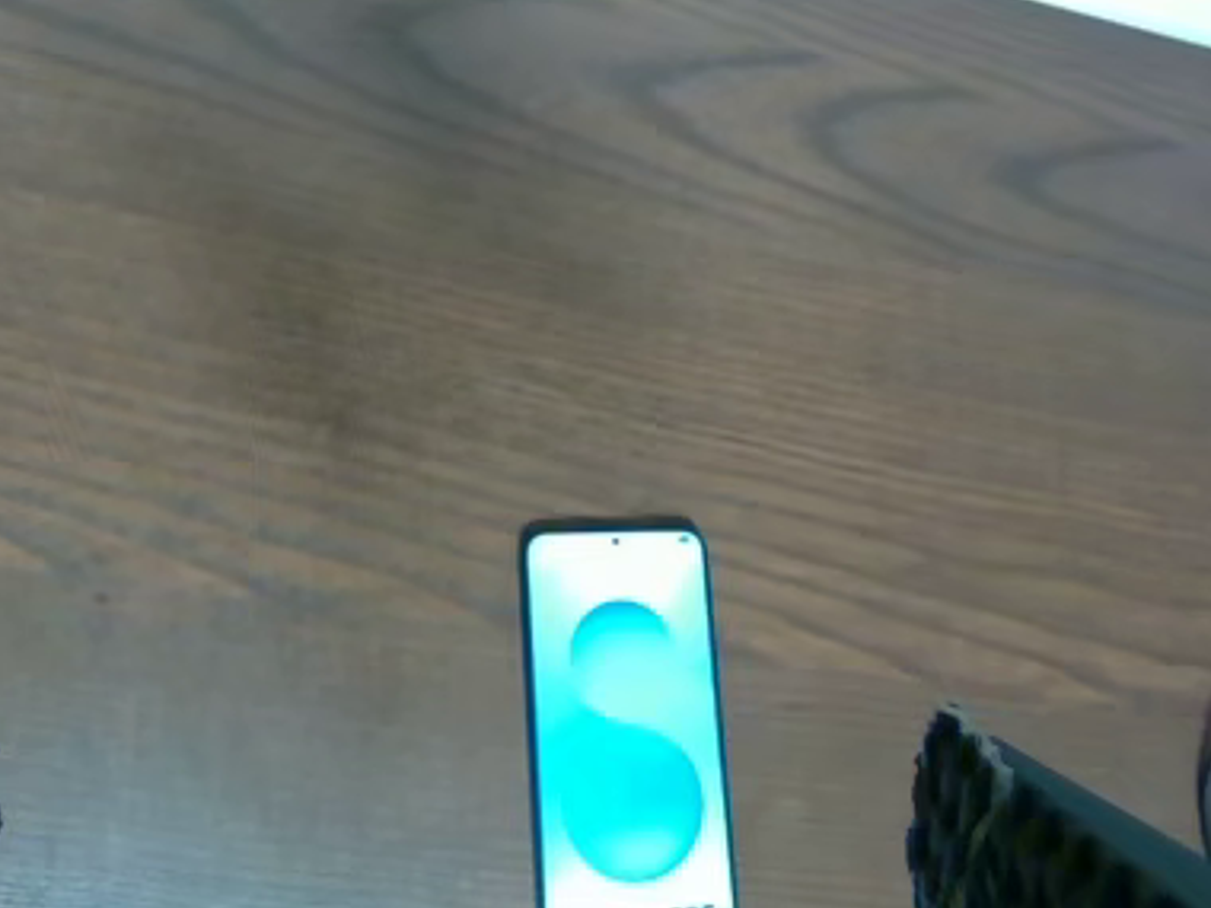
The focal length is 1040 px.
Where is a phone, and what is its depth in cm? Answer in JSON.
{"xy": [632, 833], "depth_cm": 38.0}
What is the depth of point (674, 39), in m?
0.48
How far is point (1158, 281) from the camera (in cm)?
50.3
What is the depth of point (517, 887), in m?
0.38
